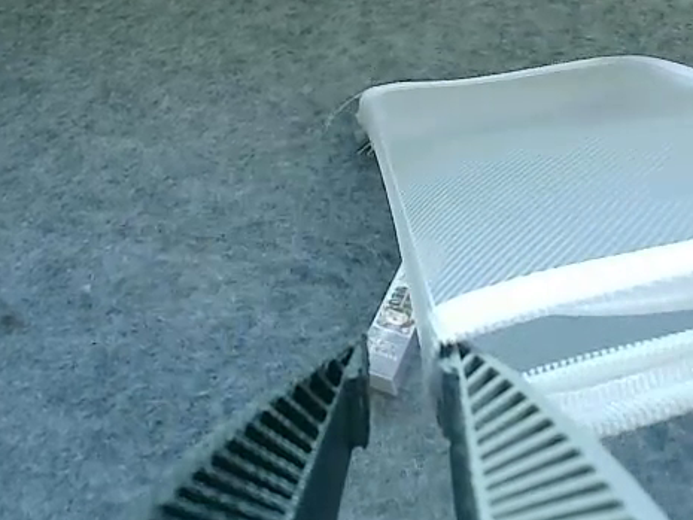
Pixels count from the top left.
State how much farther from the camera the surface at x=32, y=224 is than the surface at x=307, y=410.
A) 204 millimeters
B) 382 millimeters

A

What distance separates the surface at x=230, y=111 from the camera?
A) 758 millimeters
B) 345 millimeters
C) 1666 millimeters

B

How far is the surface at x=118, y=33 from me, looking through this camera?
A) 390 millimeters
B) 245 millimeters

A

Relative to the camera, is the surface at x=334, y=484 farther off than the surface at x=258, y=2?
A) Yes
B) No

B

